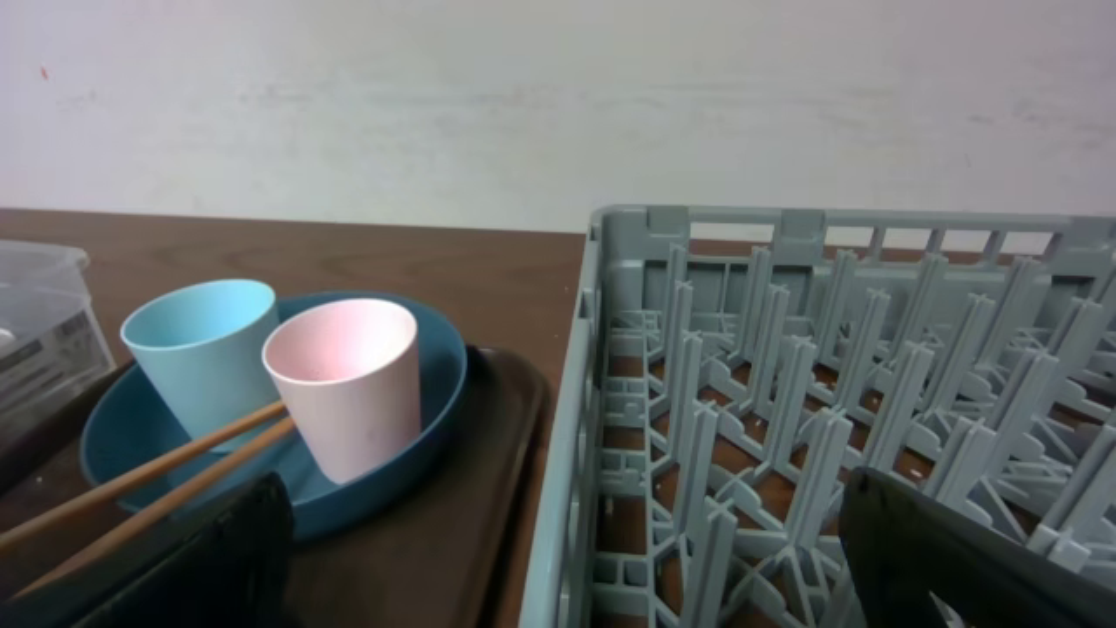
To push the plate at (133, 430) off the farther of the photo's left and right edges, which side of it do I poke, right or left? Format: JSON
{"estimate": "left"}
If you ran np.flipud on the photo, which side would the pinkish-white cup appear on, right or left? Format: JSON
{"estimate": "left"}
